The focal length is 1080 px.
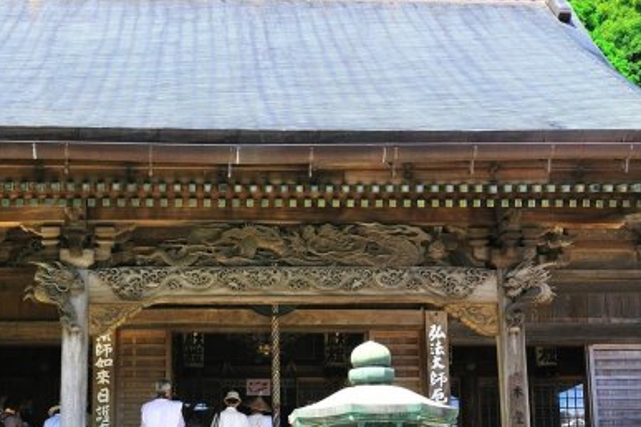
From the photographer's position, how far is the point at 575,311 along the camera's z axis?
51.2 feet

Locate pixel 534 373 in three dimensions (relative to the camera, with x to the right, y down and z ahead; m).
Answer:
(3.56, 2.68, 18.14)

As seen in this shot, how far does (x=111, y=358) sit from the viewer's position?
14.8 metres

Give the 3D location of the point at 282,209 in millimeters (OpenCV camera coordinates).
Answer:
(-400, -40, 11196)

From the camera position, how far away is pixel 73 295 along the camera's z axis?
10821 mm

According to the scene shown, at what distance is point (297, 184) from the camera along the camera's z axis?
10587 mm

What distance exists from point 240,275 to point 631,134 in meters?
4.04

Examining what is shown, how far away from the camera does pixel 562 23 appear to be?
698 inches

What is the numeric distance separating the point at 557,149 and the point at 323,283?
2.71 meters

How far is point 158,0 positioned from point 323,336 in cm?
624

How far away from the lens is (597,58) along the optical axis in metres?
15.7

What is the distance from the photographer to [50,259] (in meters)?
11.0

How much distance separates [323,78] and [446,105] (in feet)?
7.02

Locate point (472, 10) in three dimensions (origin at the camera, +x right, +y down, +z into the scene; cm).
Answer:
(248, -331, 1810)

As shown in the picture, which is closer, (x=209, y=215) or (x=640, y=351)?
(x=209, y=215)

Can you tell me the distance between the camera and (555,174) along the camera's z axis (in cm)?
1080

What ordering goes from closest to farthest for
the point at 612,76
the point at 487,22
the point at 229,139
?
the point at 229,139 < the point at 612,76 < the point at 487,22

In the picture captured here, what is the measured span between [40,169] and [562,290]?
8216 millimetres

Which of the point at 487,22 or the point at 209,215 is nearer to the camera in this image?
the point at 209,215

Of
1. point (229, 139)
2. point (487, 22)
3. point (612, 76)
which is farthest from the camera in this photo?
point (487, 22)

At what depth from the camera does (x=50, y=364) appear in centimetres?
1666

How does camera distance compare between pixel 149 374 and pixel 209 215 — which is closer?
pixel 209 215

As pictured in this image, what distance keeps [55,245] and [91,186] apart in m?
0.98
